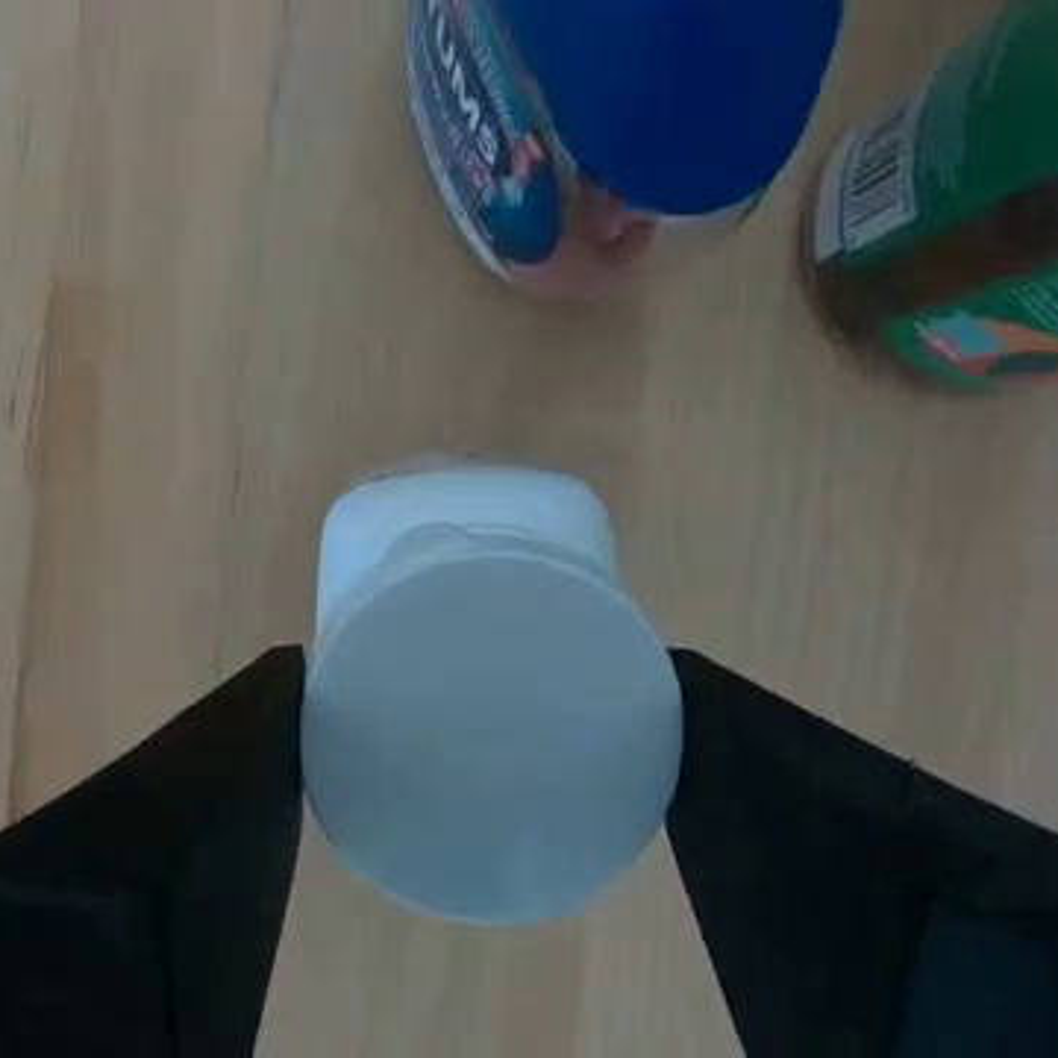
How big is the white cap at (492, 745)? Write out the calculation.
Actual size ≈ 5.2 cm
Edge pixels: (492, 468), (492, 921)
Size in pixels = 921 − 468 = 453 px
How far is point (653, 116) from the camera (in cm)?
11.3
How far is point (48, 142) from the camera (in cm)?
32.8
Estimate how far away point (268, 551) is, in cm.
18.7
